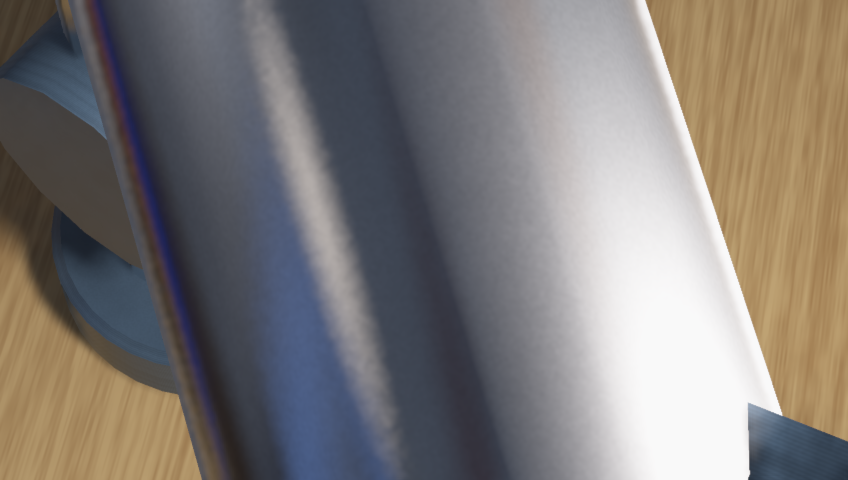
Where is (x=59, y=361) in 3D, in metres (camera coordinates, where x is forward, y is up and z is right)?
(0.783, -0.048, -0.145)

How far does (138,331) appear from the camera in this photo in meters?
0.751

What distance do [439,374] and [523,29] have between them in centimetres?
4.2

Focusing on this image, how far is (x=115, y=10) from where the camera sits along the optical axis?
242 mm

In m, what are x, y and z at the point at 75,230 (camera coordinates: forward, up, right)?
(0.771, 0.004, -0.136)

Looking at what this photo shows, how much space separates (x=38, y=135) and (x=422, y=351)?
1.512ft

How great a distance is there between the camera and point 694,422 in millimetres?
226

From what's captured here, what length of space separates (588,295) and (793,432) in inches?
1.18

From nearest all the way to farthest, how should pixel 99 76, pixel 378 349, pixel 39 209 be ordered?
pixel 378 349
pixel 99 76
pixel 39 209

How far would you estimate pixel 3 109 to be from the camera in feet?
2.176

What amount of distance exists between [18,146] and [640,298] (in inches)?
19.13

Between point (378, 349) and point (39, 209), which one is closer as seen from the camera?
point (378, 349)

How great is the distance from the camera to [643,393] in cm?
22.3

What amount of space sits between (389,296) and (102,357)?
1.893 ft

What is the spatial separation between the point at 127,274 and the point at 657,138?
54.3 centimetres

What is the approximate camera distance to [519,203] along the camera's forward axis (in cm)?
22.4

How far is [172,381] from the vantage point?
0.762 m

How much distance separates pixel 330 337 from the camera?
0.735 ft

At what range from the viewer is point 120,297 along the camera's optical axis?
0.758 m

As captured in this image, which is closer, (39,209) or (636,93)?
(636,93)

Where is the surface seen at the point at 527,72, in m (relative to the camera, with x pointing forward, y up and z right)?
(0.229, 0.019, 0.012)

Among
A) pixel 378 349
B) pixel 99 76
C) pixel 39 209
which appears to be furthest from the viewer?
pixel 39 209
